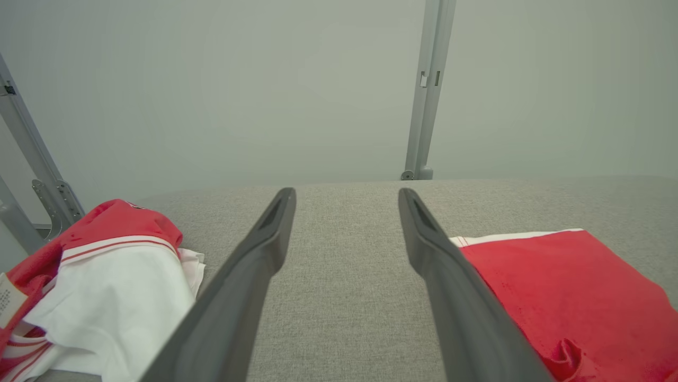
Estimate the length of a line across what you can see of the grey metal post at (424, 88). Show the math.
True size: about 6.9 cm
Edges: (414, 87), (440, 91)
Size in the image = sqrt((440 - 414)^2 + (91 - 87)^2) = 26 px
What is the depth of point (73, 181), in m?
0.698
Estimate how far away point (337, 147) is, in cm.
69.1
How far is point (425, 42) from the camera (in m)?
0.585
